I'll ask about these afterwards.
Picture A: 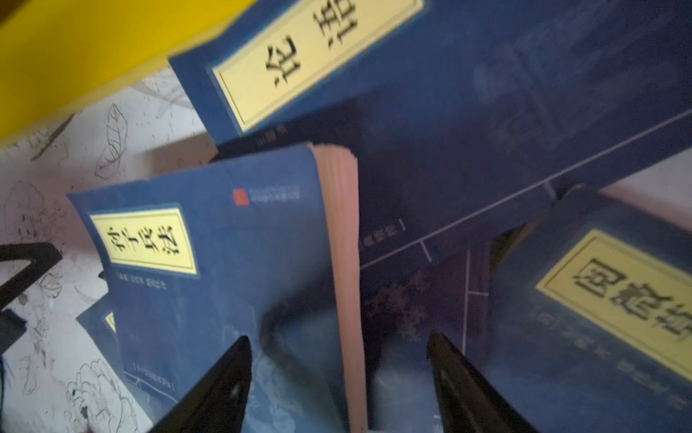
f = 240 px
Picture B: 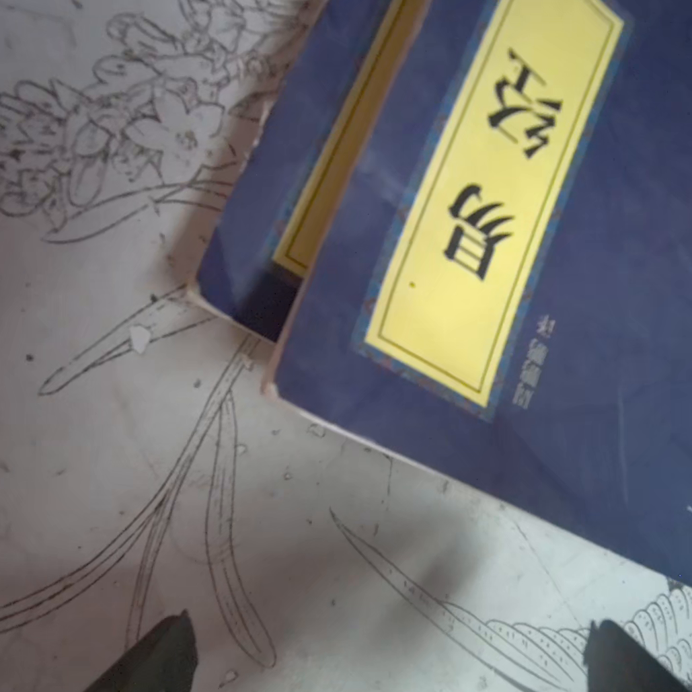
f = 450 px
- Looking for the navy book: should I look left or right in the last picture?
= right
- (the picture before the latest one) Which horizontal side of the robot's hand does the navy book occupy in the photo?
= left
